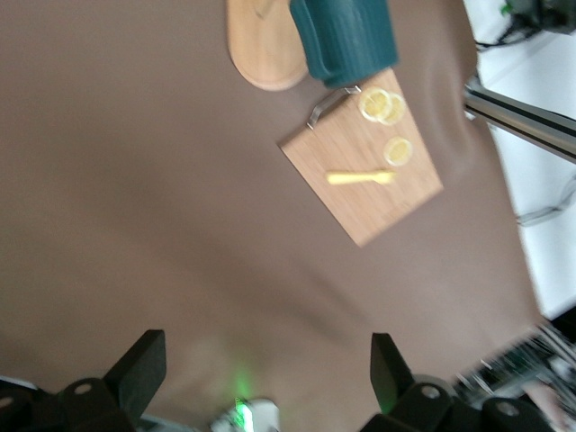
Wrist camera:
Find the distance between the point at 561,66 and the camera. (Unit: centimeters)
74.2 centimeters.
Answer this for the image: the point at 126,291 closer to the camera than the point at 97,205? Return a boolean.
False
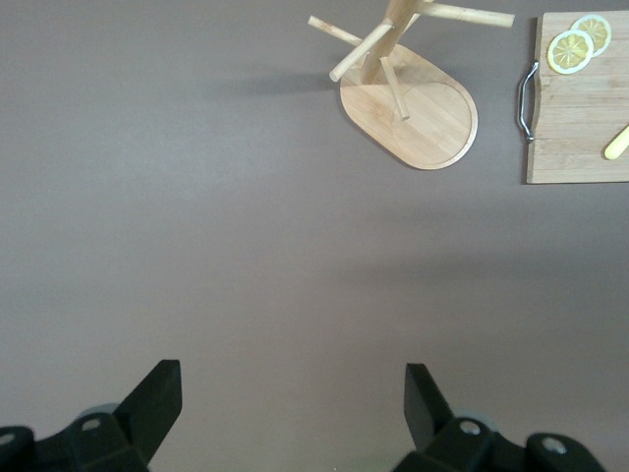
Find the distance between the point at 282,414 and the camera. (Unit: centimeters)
65.2 centimeters.
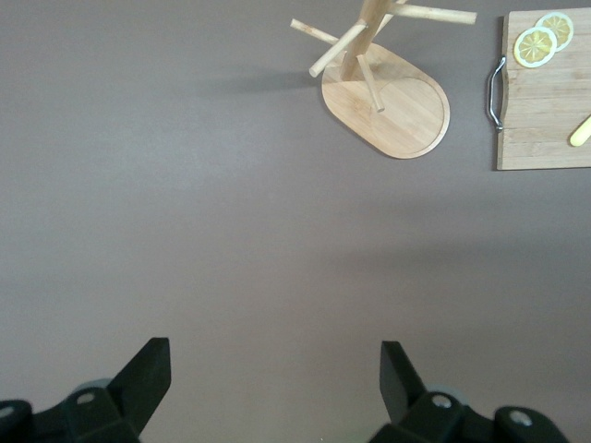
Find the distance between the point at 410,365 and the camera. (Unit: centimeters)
12.8 centimeters.
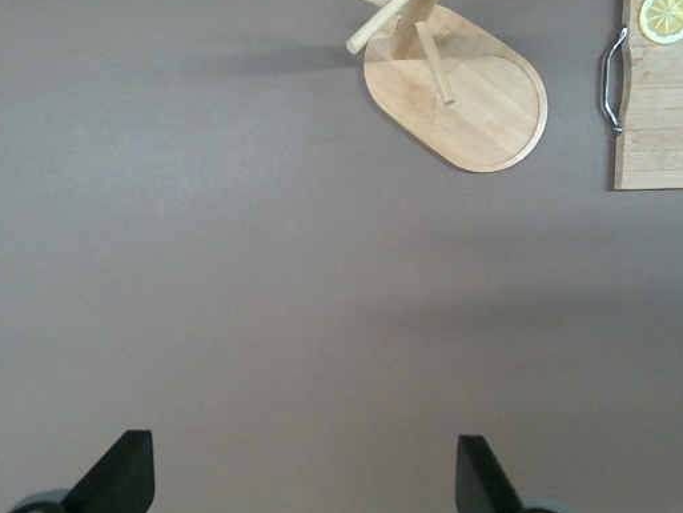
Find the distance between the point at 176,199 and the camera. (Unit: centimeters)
60.0 centimeters.
